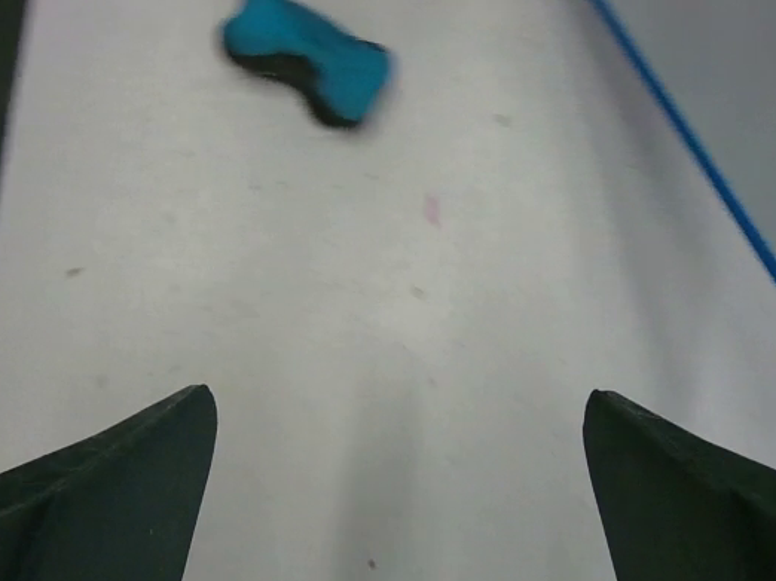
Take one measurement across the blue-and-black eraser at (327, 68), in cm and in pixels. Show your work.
True span ≈ 6.8 cm
Endpoints: (240, 10), (375, 100)
Span in the image = sqrt((375 - 240)^2 + (100 - 10)^2) = 162 px
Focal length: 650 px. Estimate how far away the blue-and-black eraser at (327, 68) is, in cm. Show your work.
Depth = focal length * true span / span in the image = 650 * 6.8 / 162 = 27.3 cm
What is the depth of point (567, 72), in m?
0.321
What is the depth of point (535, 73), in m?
0.319
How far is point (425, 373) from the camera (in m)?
0.309
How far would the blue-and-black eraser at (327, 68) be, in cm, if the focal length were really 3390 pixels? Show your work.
Depth = focal length * true span / span in the image = 3390 * 6.8 / 162 = 142.3 cm
